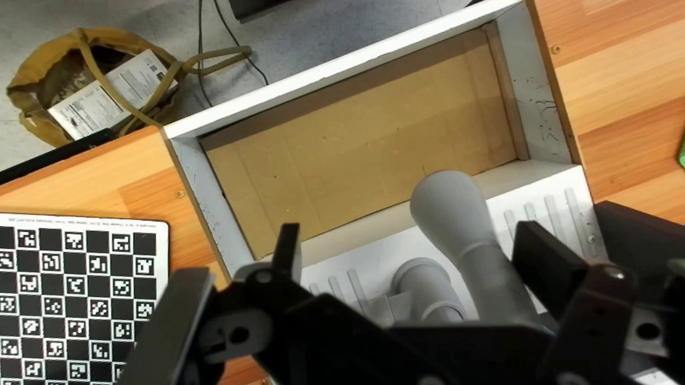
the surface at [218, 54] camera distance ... 752 mm
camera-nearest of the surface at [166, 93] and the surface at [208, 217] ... the surface at [208, 217]
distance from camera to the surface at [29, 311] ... 336 mm
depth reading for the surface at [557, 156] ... 375 mm
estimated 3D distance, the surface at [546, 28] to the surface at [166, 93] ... 595 mm
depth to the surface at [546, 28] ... 318 mm
